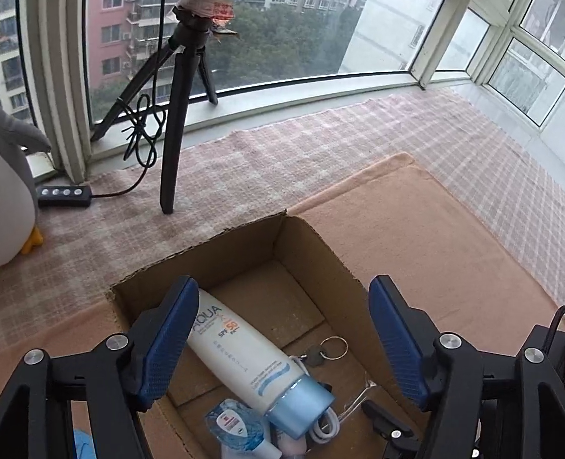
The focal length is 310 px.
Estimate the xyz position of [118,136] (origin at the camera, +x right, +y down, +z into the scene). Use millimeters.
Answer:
(-199, -108, 325)

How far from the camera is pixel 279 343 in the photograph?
248 mm

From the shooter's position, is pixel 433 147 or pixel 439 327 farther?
pixel 433 147

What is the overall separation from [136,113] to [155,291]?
0.174 meters

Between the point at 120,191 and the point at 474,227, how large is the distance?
494 millimetres

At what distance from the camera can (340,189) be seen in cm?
39.0

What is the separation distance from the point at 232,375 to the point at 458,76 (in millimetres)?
1284

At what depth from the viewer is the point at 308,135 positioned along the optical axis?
44.9 centimetres

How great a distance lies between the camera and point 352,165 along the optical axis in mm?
432

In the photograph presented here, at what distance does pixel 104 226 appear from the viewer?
271mm

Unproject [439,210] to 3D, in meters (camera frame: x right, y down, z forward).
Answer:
(0.234, -0.025, 0.421)

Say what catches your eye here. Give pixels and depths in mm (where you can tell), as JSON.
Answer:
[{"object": "black clamp", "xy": [390, 443], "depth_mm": 176}, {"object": "ring", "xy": [325, 352]}, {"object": "open cardboard box", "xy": [330, 262], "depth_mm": 252}, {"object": "tripod", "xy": [180, 106], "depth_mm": 251}, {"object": "blue cap", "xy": [301, 406], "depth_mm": 176}]

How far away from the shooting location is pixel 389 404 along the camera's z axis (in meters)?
0.234

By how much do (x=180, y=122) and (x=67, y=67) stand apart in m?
0.125

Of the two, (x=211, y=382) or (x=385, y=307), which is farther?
(x=211, y=382)

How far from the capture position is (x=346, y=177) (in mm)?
410

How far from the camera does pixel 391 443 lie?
0.575 feet

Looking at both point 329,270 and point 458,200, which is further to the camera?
point 458,200
